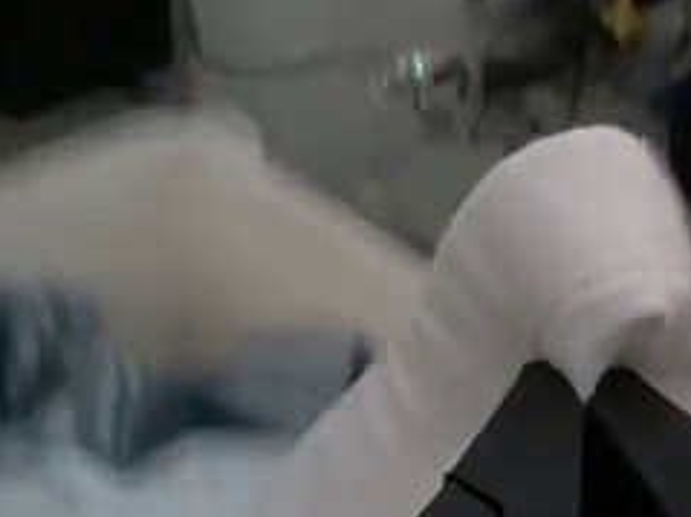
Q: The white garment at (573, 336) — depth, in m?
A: Maybe 0.101 meters.
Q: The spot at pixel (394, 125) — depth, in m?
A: Maybe 2.369 meters.
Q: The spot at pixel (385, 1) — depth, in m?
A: Maybe 2.806 meters.
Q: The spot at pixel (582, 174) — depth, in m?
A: Maybe 0.118 meters.
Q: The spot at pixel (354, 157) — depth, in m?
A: Maybe 2.257 meters.
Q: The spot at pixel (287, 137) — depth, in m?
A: Maybe 2.304 meters.
